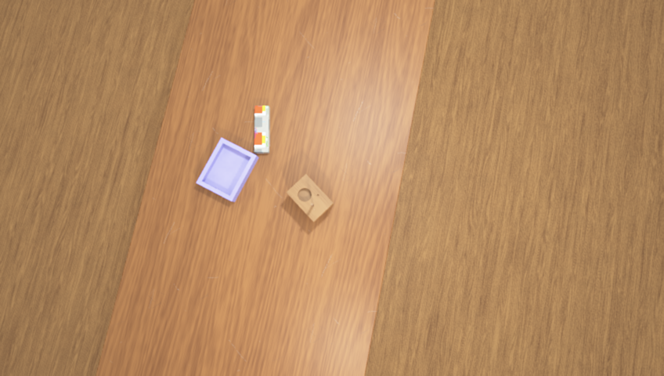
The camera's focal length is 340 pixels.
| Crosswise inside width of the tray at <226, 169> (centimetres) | 6.8 centimeters |
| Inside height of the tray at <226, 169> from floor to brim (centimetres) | 1.5 centimeters |
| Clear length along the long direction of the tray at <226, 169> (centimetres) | 9.2 centimeters |
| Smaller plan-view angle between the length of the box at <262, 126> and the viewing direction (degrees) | 1 degree |
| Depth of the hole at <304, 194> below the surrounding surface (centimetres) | 1.0 centimeters |
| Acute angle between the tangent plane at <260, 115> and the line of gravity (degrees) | 90 degrees |
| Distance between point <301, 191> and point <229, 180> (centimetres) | 16.4 centimeters |
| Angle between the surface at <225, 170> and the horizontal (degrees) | 0 degrees |
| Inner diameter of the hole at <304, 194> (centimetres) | 2.8 centimeters |
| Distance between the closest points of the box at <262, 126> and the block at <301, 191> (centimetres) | 9.6 centimeters |
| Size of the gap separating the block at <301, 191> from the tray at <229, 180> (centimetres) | 9.7 centimeters |
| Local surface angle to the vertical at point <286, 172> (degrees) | 90 degrees |
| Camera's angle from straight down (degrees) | 6 degrees |
